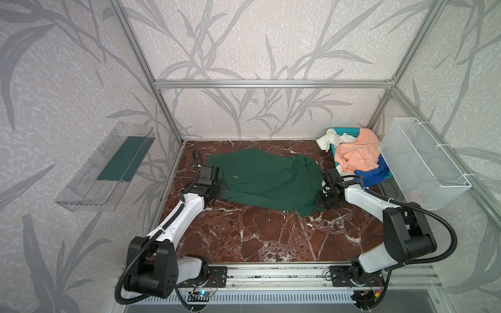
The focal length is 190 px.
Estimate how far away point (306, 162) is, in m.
1.100
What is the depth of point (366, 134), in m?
1.158
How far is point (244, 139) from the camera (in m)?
1.283
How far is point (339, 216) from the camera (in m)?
0.916
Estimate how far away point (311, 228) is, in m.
0.883
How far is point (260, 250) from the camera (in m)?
0.820
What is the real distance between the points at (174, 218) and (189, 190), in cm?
12.5
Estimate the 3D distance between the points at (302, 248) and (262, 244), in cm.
17.0
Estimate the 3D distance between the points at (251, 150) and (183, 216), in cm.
73.4
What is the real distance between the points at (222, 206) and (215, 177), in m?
0.300
